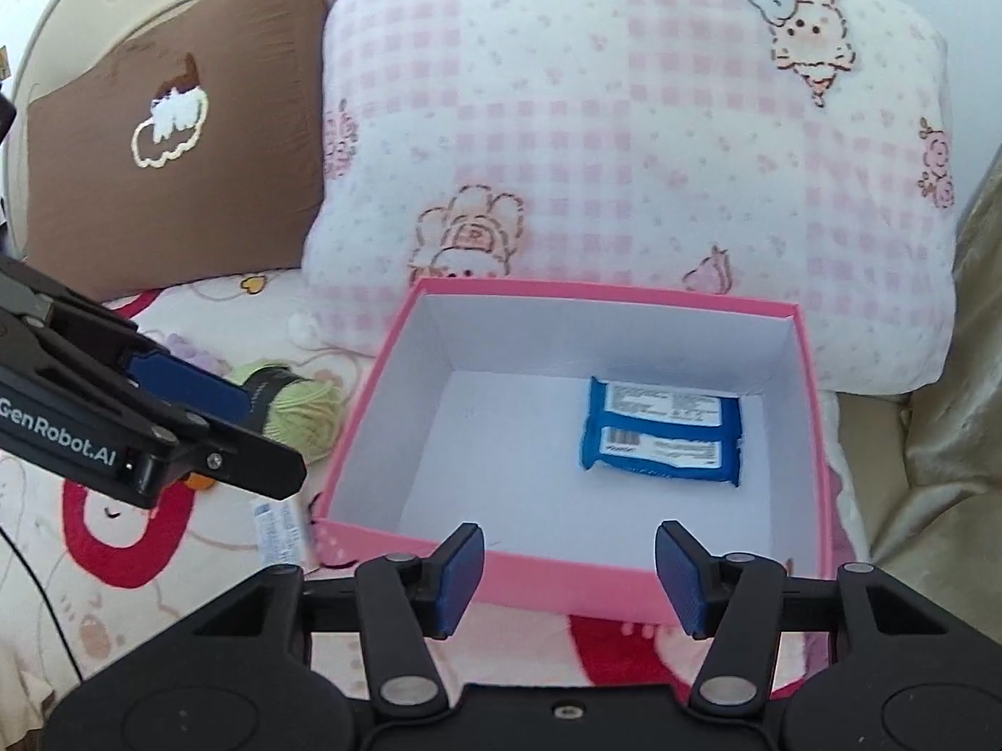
(1) What's the biggest dimension of the blue wipes pack at (647, 430)?
Solution: 4.7 in
(2) Of the pink checked pillow at (704, 126) and the pink box at (466, 420), which one is farther from the camera?
Solution: The pink box
